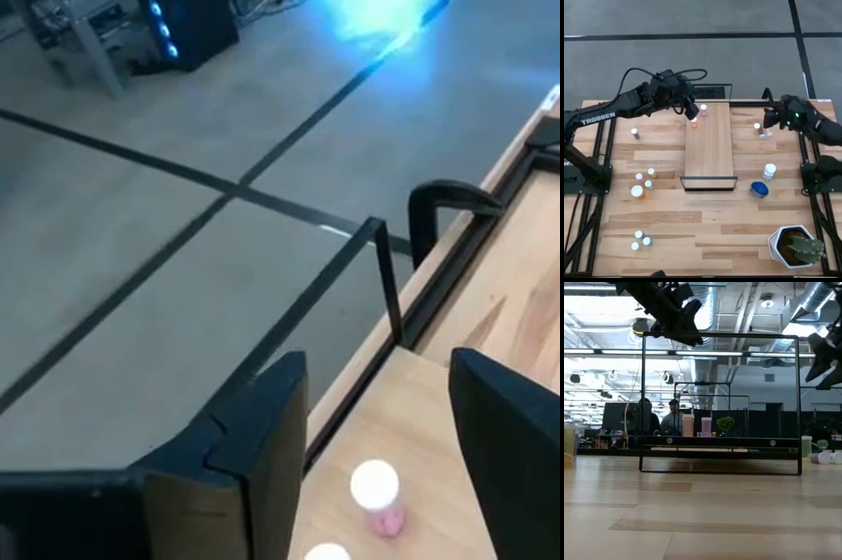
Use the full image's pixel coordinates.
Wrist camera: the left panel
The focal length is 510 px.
which nearer pixel (16, 459) or the pink bottle at (376, 497): The pink bottle at (376, 497).
which nearer pixel (283, 234) or pixel (117, 112): Pixel (283, 234).
which nearer pixel (436, 503) or pixel (260, 201): Pixel (436, 503).
